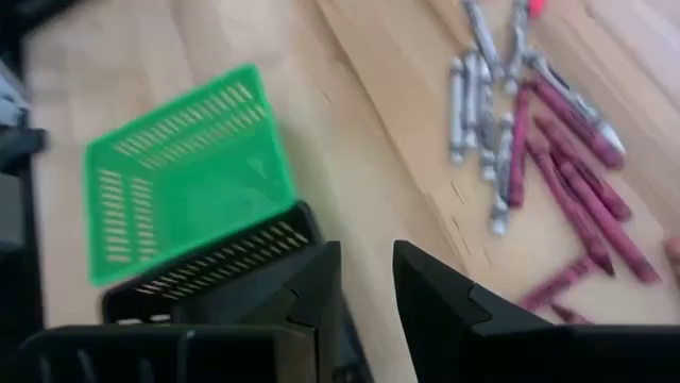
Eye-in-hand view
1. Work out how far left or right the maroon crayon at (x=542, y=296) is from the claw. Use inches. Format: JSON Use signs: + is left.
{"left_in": -4.3}
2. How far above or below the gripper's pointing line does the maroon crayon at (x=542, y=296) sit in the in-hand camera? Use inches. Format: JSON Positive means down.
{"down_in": 2.8}
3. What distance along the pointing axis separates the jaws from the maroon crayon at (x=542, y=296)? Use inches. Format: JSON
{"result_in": 2.8}
